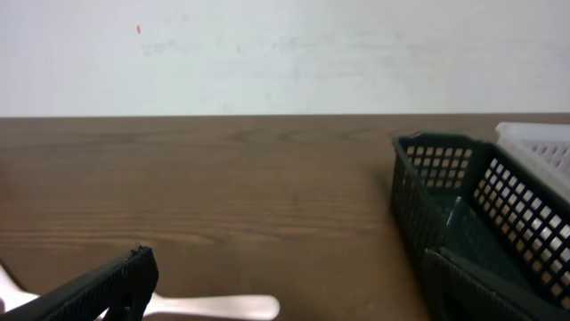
the spot at x=93, y=160 depth estimate	44.9 centimetres
depth order the spot at x=61, y=153 vs the spot at x=407, y=160 - farther	The spot at x=61, y=153
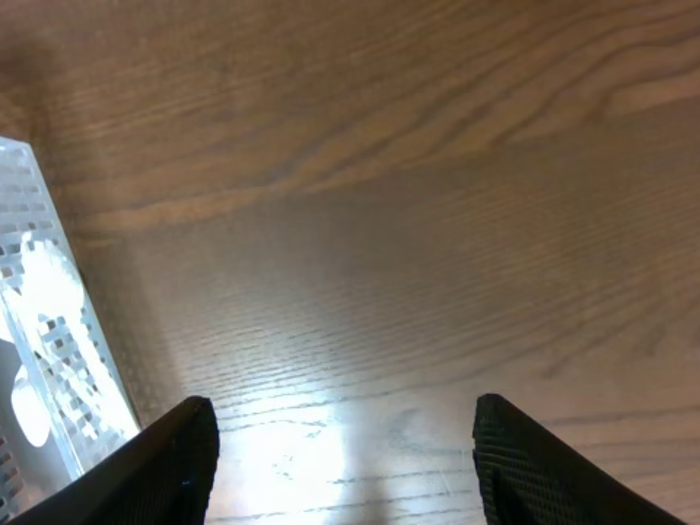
the spot at x=407, y=194 depth estimate	34.5 centimetres
